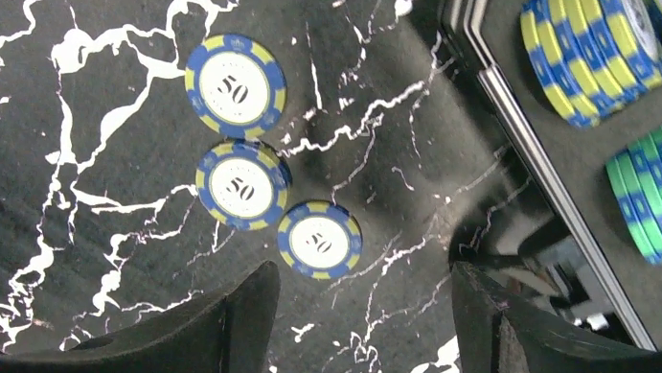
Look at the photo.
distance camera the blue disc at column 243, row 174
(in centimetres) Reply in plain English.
The depth is 18 cm.

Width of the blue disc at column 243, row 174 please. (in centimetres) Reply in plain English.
Around 4 cm, I'd say.

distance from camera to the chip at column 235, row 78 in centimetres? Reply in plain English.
16 cm or so.

